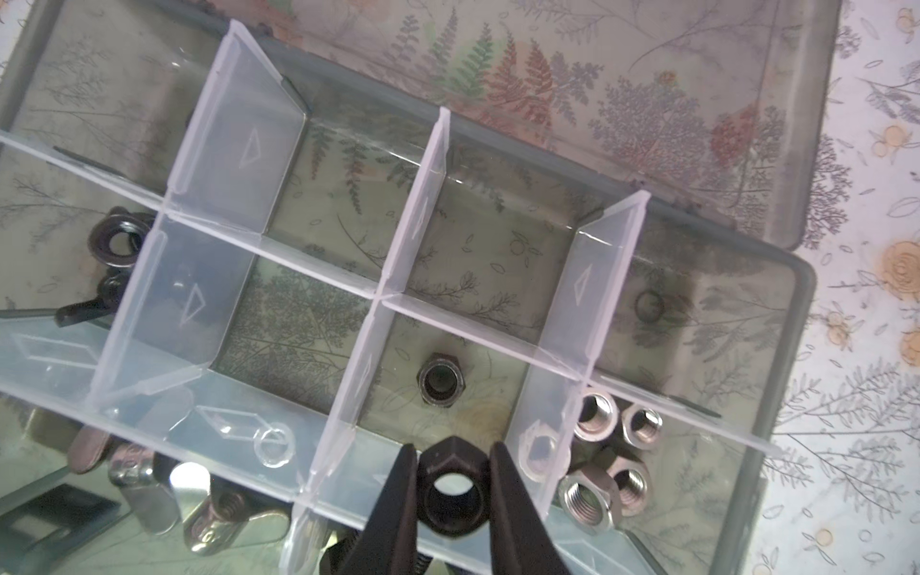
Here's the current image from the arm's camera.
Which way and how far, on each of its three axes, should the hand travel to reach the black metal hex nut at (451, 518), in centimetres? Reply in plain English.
About 0 centimetres to the left, 0 centimetres down and 1 centimetre back.
